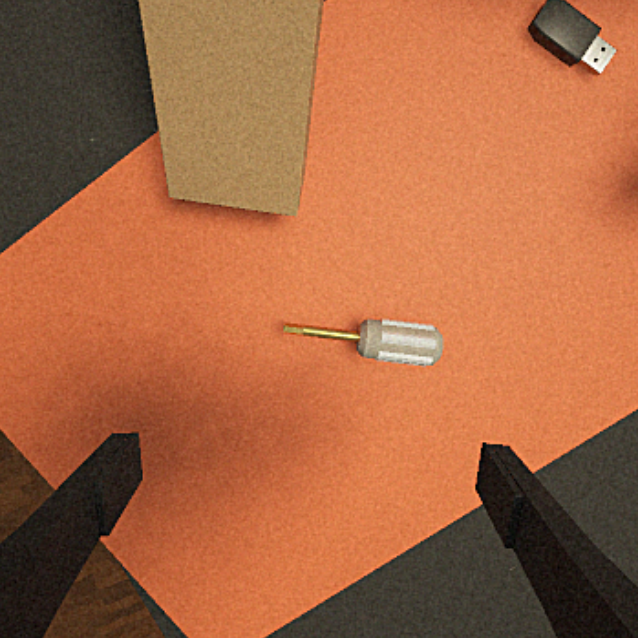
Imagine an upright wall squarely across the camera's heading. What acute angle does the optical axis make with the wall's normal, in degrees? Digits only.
79
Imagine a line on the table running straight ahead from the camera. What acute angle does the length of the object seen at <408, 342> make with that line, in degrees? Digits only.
80
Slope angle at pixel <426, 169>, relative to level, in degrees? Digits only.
0
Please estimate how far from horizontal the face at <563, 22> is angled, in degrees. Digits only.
0
